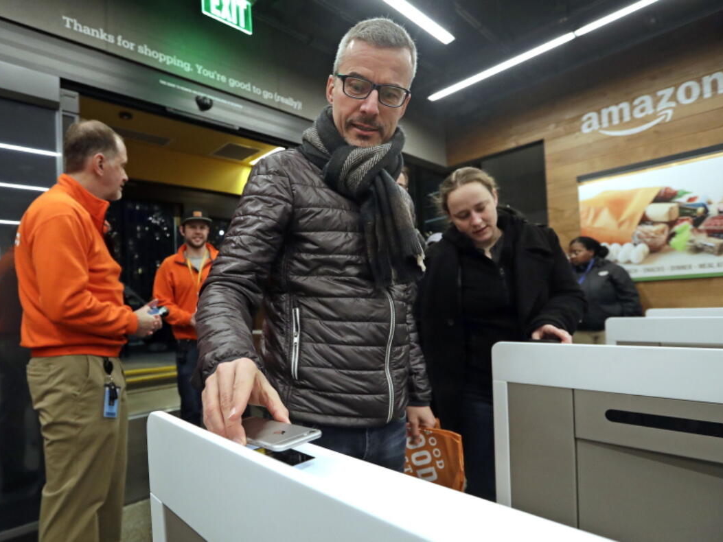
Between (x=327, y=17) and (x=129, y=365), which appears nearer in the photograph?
(x=327, y=17)

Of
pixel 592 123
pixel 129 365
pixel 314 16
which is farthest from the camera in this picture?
pixel 129 365

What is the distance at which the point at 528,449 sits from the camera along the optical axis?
3.35 ft

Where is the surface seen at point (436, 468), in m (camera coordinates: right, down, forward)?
(0.25, 0.65, 1.48)

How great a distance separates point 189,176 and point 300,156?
511 centimetres

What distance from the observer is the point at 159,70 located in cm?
293

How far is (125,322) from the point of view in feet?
5.22

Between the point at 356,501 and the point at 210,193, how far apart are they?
5.99 meters

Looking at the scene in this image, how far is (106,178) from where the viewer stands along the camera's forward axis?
1.69m

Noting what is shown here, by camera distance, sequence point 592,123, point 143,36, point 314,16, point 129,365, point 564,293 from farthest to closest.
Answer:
point 129,365
point 592,123
point 314,16
point 143,36
point 564,293

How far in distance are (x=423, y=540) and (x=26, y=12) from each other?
3.15 meters

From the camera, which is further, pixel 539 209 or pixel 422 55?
pixel 539 209

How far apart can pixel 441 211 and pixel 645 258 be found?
3073mm

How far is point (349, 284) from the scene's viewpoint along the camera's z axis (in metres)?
0.92

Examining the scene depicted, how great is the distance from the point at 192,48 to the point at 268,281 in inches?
114

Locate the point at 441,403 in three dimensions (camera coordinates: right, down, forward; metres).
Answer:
(0.29, 0.48, 1.62)

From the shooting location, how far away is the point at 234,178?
5948mm

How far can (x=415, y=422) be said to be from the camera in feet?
4.13

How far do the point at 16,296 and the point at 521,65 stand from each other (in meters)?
4.61

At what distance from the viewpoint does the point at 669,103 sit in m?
3.95

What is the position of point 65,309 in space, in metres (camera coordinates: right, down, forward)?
(-0.96, 0.13, 1.42)

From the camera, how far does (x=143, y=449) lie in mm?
2952

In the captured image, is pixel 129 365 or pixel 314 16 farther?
pixel 129 365
